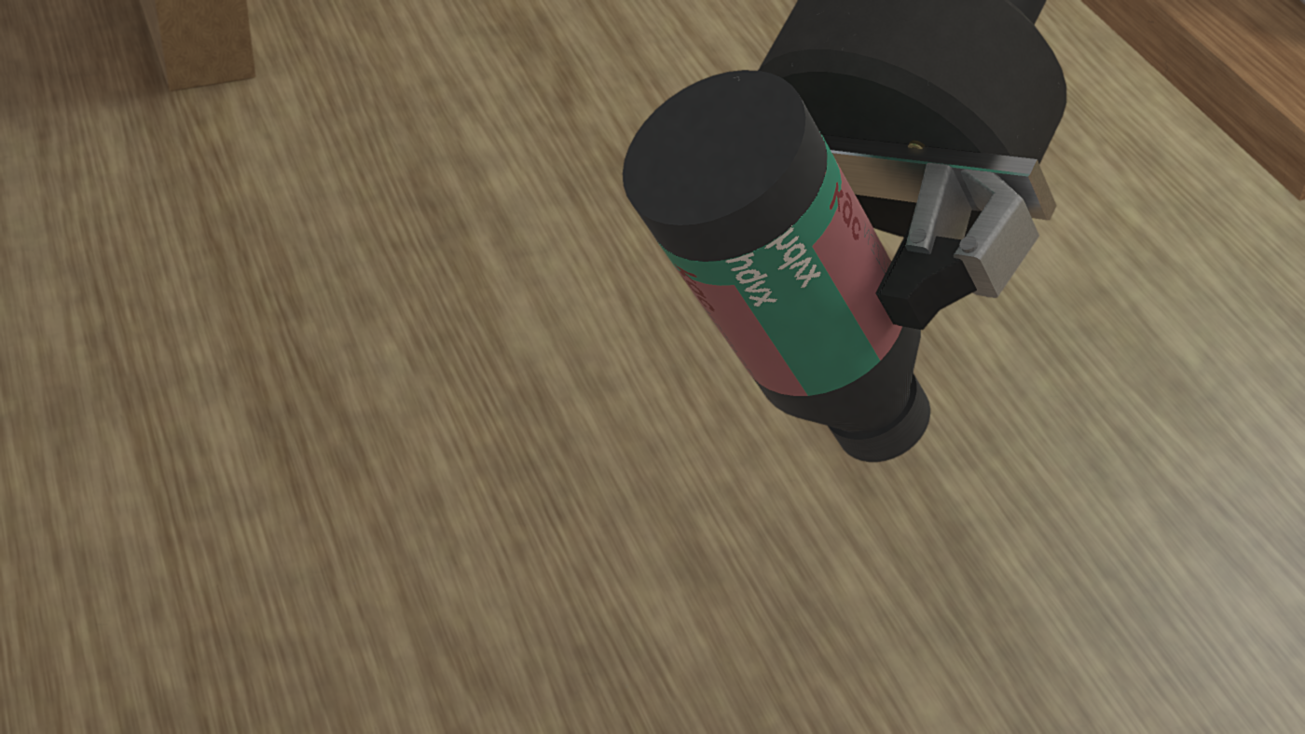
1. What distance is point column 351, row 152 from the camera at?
Approx. 2333 millimetres
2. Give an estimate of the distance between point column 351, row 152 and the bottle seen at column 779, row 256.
Approx. 1938 millimetres
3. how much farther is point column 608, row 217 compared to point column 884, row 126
Approx. 1739 millimetres
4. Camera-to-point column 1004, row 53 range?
Approx. 495 millimetres
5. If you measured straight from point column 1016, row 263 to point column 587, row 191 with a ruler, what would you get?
Approx. 1816 millimetres
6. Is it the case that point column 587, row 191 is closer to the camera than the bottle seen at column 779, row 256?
No
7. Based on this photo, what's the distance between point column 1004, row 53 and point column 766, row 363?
Approx. 106 millimetres
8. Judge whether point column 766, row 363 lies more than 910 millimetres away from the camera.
No
